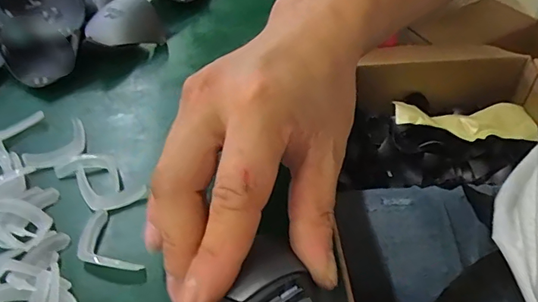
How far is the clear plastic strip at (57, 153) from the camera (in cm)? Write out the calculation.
Opposite edges: (25, 165), (83, 124)
True size ≈ 4.5 cm
Size in the image = √((83 - 25)² + (165 - 124)²) = 71 px
Focal length ≈ 450 px
Distance = focal length · true size / size in the image = 450 · 4.5 / 71 = 28.5 cm
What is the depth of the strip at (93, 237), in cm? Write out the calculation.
Opposite edges: (95, 211), (144, 268)
True size ≈ 4.0 cm
Size in the image = √((144 - 95)² + (268 - 211)²) = 75 px
Distance = focal length · true size / size in the image = 450 · 4.0 / 75 = 24.0 cm
